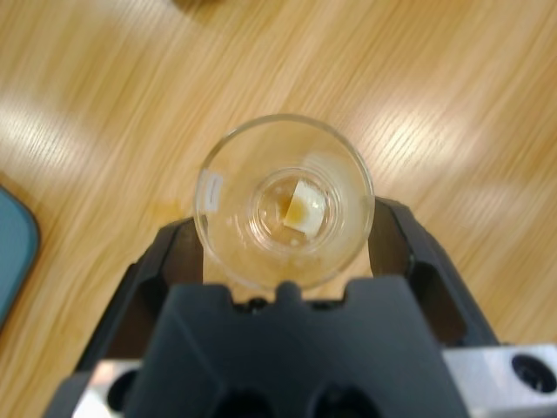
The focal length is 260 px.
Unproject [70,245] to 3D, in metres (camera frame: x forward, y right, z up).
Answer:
(0.208, -0.174, -0.016)

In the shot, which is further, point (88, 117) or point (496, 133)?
point (88, 117)

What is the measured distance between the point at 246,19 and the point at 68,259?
231 mm

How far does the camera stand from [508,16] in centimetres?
16.6

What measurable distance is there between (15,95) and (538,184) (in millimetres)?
404

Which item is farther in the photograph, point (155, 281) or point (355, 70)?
point (355, 70)

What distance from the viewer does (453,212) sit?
17.8cm

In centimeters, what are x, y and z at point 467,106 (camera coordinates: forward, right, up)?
(17.3, 12.4, 8.0)

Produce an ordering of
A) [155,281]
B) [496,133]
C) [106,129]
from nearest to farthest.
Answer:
[155,281] < [496,133] < [106,129]

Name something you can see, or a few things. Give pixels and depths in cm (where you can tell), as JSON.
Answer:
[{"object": "table", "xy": [452, 97], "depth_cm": 17.3}, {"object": "clear glass", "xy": [284, 203]}]

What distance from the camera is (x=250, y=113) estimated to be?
7.37 inches

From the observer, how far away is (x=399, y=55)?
17.5cm

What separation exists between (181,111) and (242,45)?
0.210ft

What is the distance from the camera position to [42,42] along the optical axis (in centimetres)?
19.9

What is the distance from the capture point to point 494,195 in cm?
17.4

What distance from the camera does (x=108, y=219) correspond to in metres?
0.203

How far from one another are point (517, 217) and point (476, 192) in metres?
0.032

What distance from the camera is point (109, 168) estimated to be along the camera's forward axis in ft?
0.658
